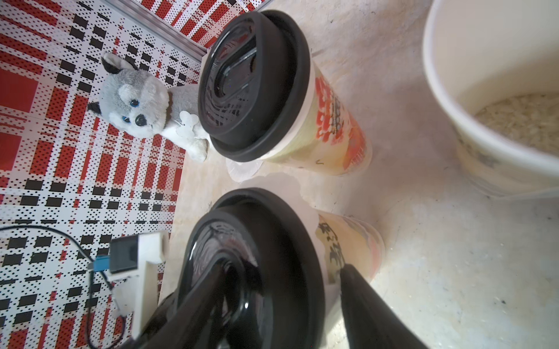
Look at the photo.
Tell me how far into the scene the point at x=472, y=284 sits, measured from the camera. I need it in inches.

6.2

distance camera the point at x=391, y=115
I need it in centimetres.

21.5

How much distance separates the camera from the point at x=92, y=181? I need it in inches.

19.0

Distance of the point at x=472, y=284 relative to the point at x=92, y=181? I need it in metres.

0.704

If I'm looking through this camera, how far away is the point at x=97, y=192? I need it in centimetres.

49.2

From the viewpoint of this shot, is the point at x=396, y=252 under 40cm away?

yes

